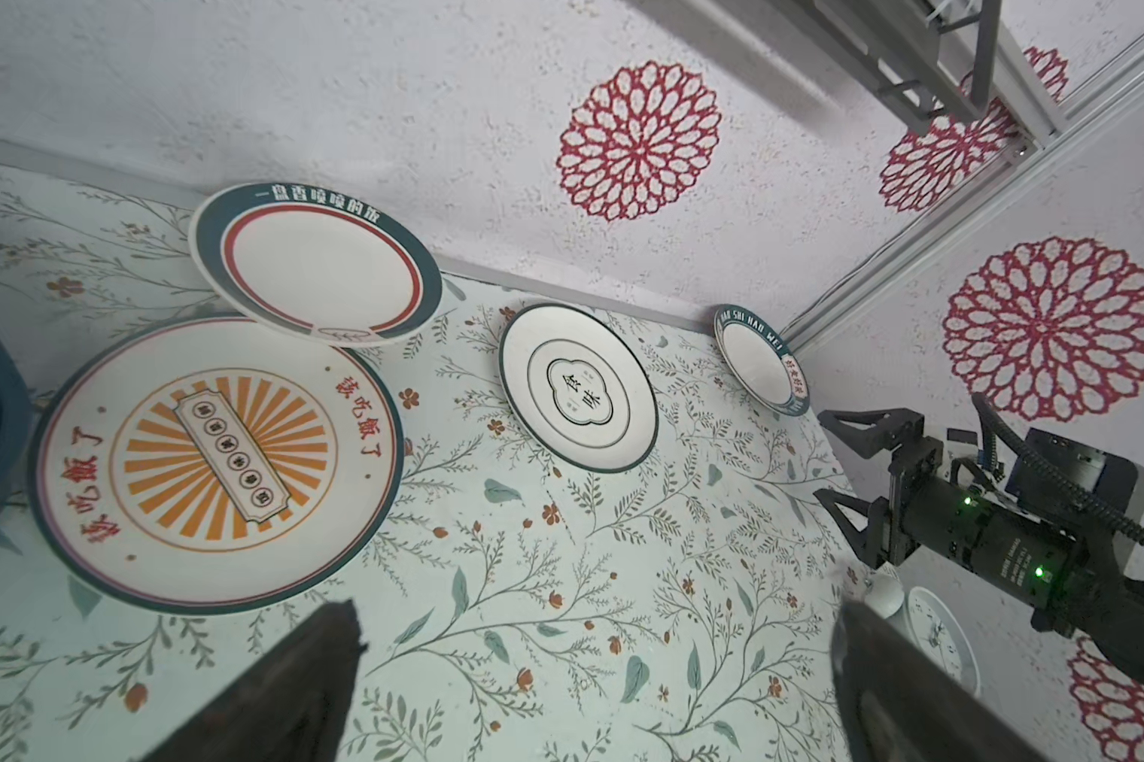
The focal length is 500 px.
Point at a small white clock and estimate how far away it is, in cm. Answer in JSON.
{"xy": [924, 619], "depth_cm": 53.7}
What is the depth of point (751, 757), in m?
0.387
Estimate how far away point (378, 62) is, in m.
0.387
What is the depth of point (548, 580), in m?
0.378
